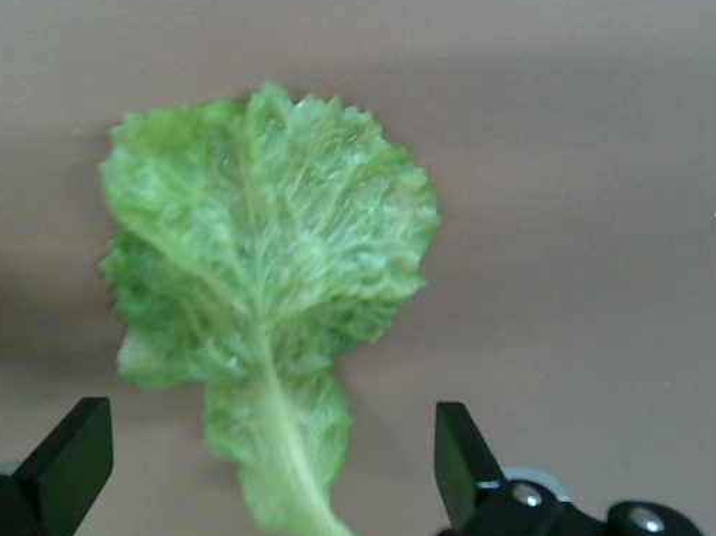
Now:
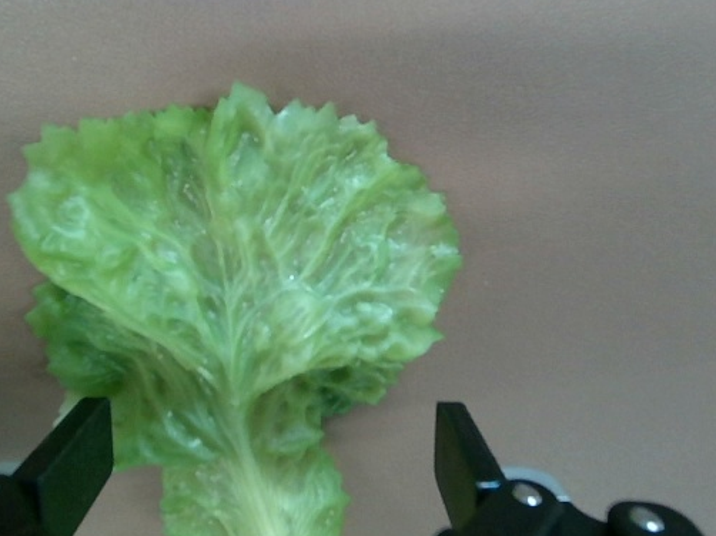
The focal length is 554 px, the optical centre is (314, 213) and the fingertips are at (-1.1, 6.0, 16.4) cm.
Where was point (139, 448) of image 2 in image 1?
[186, 367]
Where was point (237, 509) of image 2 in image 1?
[263, 419]
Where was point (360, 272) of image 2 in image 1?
[360, 229]
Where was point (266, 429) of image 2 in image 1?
[286, 354]
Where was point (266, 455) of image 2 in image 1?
[286, 375]
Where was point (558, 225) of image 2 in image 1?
[520, 195]
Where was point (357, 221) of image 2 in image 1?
[358, 190]
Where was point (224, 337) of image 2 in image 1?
[254, 277]
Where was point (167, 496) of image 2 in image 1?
[208, 408]
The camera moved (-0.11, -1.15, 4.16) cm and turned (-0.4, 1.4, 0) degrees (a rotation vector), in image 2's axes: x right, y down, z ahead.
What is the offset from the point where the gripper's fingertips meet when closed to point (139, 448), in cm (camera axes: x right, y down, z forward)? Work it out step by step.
In image 1: (186, 367)
Lens distortion: small
Corrected for the turn = (186, 367) rotated by (0.4, -1.4, 0) degrees = (172, 364)
Shift in y = 364 - 448 = -84 px
Pixels from centre = 364 - 213 = 151 px
Depth = (focal length * move down - pixels from centre * move ahead) / shift = (554 * (-1.15) - 151 * 4.16) / (-84) = (-637.1 - 628.16) / (-84) = -1265.26 / (-84) = 15.1 cm
Right of the camera = (x - centre x) * depth / focal length = (139 - 314) * 15.1 / 554 = -4.8 cm
Down from the camera = (y - centre y) * depth / focal length = (448 - 213) * 15.1 / 554 = 6.4 cm
From the fingertips = (right, down, depth) - fingertips = (-4.8, 6.4, 15.1) - (-1.1, 6.0, 16.4) = (-3.7, 0.4, -1.3) cm
Between the fingers? maybe
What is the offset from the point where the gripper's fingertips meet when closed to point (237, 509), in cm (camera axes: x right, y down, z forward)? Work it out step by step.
In image 1: (263, 419)
Lens distortion: small
Corrected for the turn = (263, 419) rotated by (0.4, -1.4, 0) degrees = (249, 415)
Shift in y = 415 - 509 = -94 px
Pixels from centre = 415 - 213 = 202 px
Depth = (focal length * move down - pixels from centre * move ahead) / shift = (554 * (-1.15) - 202 * 4.16) / (-94) = (-637.1 - 840.32) / (-94) = -1477.42 / (-94) = 15.7 cm
Right of the camera = (x - centre x) * depth / focal length = (237 - 314) * 15.7 / 554 = -2.2 cm
Down from the camera = (y - centre y) * depth / focal length = (509 - 213) * 15.7 / 554 = 8.4 cm
From the fingertips = (right, down, depth) - fingertips = (-2.2, 8.4, 15.7) - (-1.1, 6.0, 16.4) = (-1.1, 2.4, -0.7) cm
Between the fingers? no
